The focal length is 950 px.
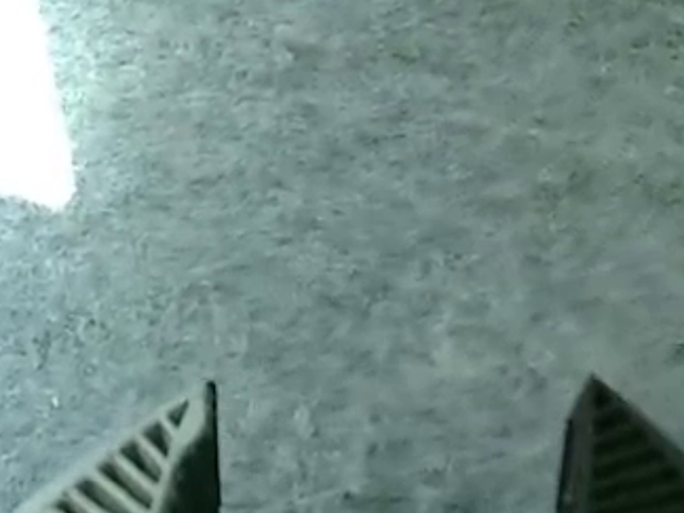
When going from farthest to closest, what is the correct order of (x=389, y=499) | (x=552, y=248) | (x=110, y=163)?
(x=110, y=163)
(x=552, y=248)
(x=389, y=499)

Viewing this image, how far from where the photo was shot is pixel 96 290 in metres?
0.230

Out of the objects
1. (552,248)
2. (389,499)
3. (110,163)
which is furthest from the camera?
(110,163)

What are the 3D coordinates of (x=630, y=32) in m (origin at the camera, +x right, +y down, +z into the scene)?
(0.077, -0.060, 0.258)

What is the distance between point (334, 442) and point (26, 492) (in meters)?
0.067

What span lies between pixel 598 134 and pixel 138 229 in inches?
4.64

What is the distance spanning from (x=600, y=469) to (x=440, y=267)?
114mm

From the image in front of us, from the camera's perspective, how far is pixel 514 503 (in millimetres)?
189

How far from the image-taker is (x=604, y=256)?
0.219 m

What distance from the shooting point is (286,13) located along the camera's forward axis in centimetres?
27.8

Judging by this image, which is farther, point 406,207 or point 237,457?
point 406,207

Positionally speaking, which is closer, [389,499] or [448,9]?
[389,499]

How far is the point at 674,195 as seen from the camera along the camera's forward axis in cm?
22.6

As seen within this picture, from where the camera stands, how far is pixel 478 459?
0.195 m

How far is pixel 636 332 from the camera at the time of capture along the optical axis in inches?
8.13

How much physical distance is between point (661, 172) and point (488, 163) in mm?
41

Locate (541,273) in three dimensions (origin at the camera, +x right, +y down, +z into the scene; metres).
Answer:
(0.045, 0.004, 0.218)

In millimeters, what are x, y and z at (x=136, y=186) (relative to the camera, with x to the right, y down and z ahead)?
(-54, -18, 247)

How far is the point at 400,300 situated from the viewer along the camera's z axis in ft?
0.714

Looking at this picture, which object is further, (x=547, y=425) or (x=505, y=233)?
(x=505, y=233)

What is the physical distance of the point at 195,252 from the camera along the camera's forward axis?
0.233 meters

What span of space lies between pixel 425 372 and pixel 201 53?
12.1 cm

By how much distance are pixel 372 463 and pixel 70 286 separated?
0.088 m
